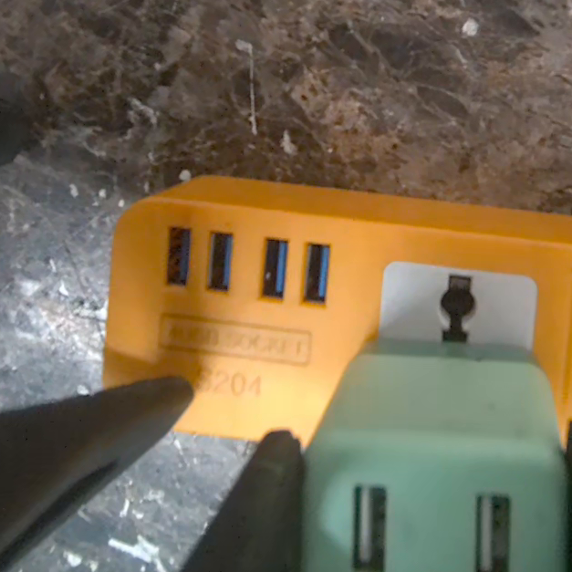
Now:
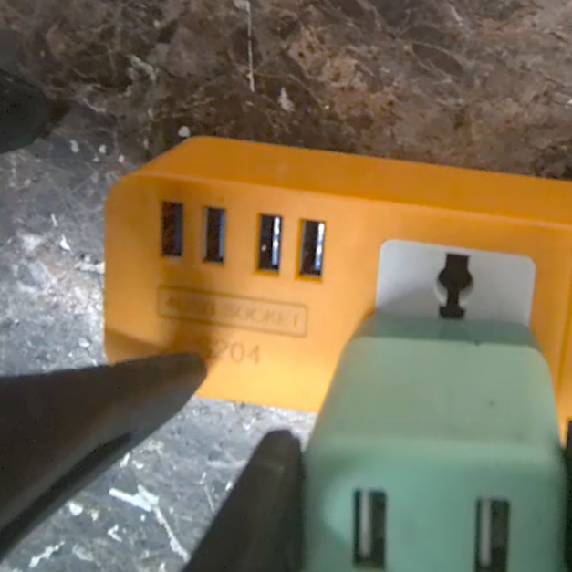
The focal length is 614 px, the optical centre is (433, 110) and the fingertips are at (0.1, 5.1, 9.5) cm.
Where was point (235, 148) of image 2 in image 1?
[239, 183]
